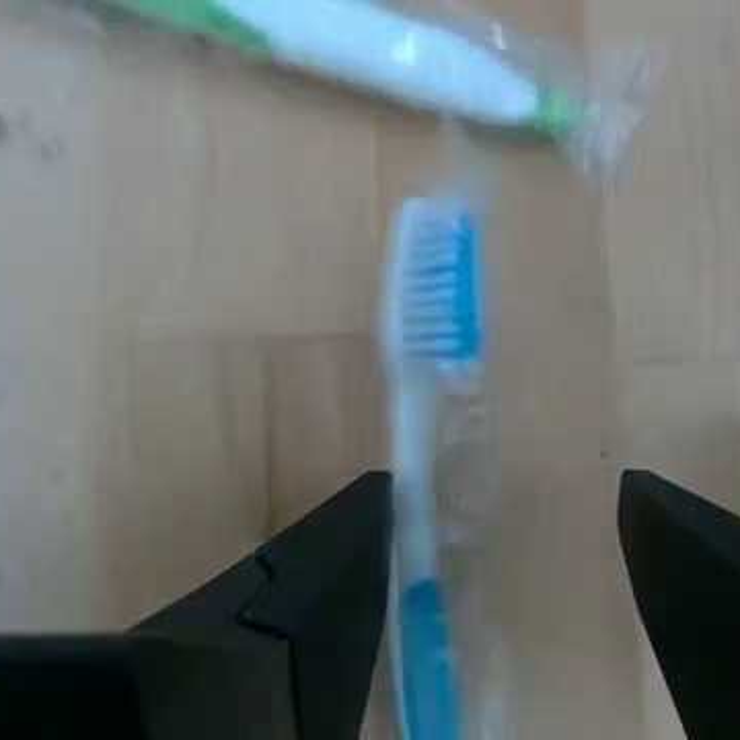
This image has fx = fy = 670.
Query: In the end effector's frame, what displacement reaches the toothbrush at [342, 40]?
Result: The fingertips need to go 0.028 metres left, 0.071 metres up and 0.032 metres forward.
